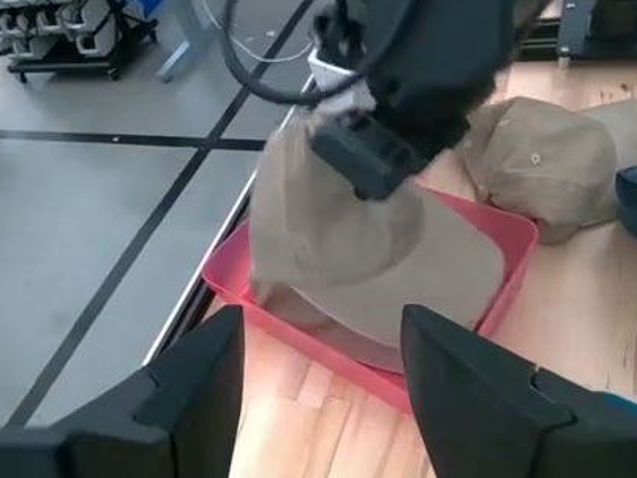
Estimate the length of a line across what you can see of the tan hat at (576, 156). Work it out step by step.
Actual span ≈ 11.0 cm
Opposite edges: (576, 113), (576, 230)
Span in the image = 230 - 113 = 117 px
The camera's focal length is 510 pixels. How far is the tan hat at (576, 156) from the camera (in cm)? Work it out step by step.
Depth = focal length × actual span / span in the image = 510 × 11.0 / 117 = 47.9 cm
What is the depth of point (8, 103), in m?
3.492
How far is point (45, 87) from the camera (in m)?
3.482
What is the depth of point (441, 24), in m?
0.211
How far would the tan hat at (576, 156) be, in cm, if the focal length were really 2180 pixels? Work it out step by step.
Depth = focal length × actual span / span in the image = 2180 × 11.0 / 117 = 205.0 cm
